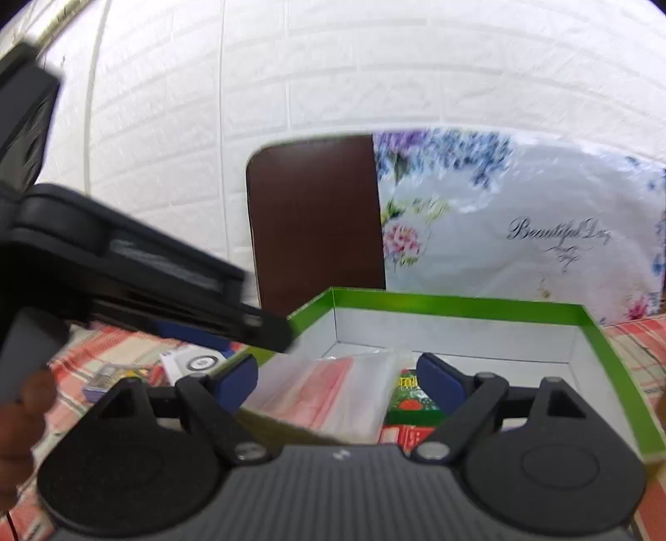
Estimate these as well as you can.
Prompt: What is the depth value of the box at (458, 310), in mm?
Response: About 288 millimeters

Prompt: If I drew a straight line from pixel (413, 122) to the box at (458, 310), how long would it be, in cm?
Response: About 22.7 centimeters

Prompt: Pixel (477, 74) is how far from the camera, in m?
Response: About 0.294 meters

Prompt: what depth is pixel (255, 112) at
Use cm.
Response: About 35.4 centimeters

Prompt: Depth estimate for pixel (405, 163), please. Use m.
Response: About 0.324 meters

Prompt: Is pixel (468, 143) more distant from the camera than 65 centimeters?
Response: No

